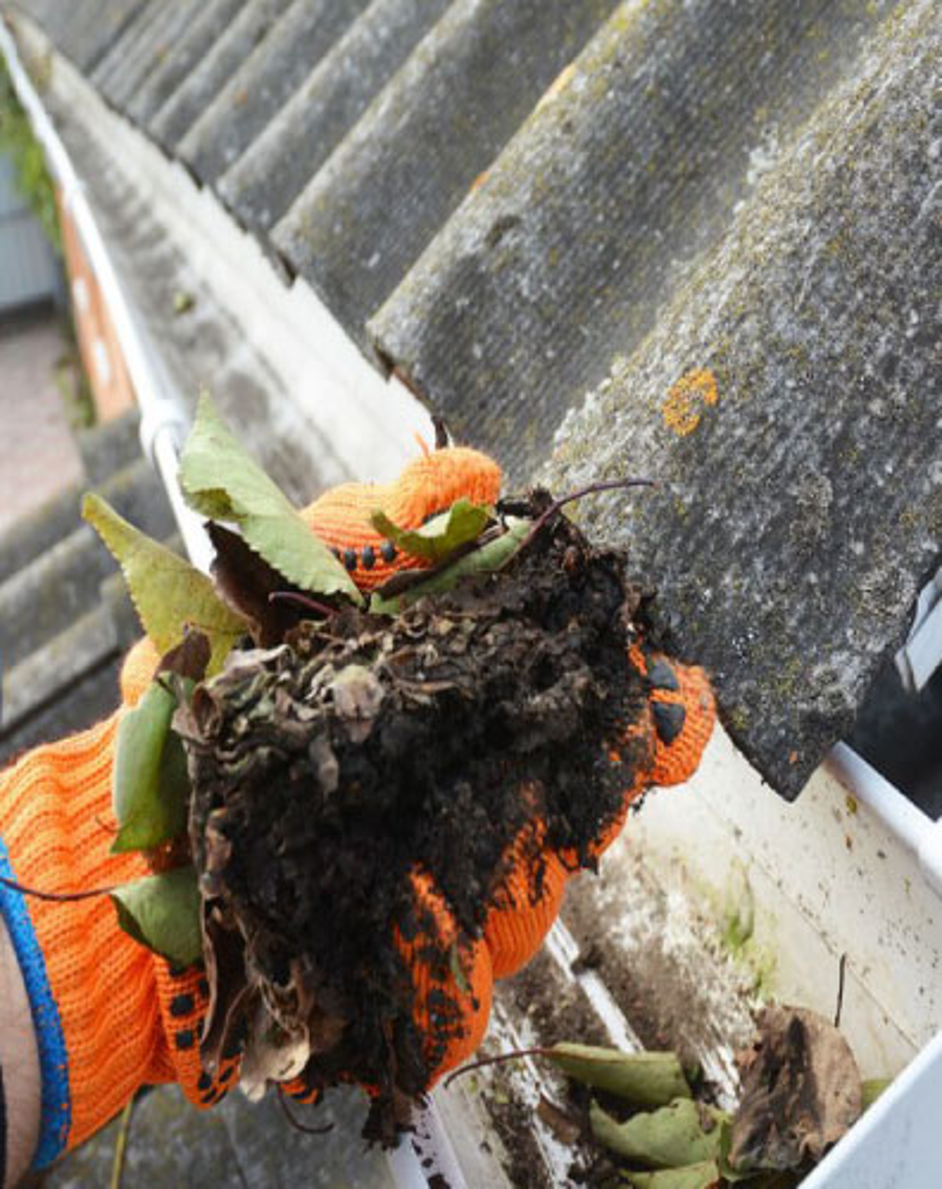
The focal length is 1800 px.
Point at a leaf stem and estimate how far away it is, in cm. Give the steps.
Position in the image: (495, 1061)
Opposite edges: (446, 1078), (553, 1049)
Size in the image = √((553 − 446)² + (1078 − 1049)²) = 111 px
Real size ≈ 2.8 cm
Distance = focal length × real size / size in the image = 1800 × 2.8 / 111 = 45.4 cm
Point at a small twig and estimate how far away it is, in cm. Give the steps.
Position in the image: (581, 495)
Opposite edges: (505, 562), (655, 479)
Size in the image = √((655 − 505)² + (562 − 479)²) = 171 px
Real size ≈ 3.6 cm
Distance = focal length × real size / size in the image = 1800 × 3.6 / 171 = 37.9 cm
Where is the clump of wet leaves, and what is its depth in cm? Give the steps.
Position in the image: (360, 759)
Opposite edges: (253, 1087), (460, 502)
Size in the image = √((460 − 253)² + (1087 − 502)²) = 621 px
Real size ≈ 11.9 cm
Distance = focal length × real size / size in the image = 1800 × 11.9 / 621 = 34.5 cm
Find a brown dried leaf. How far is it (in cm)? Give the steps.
Position in the image: (793, 1092)
Opposite edges: (769, 1168), (817, 1014)
Size in the image = √((817 − 769)² + (1168 − 1014)²) = 161 px
Real size ≈ 3.7 cm
Distance = focal length × real size / size in the image = 1800 × 3.7 / 161 = 41.4 cm
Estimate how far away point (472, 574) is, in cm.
36.5
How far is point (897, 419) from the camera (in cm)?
39.3
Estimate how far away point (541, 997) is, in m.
0.492
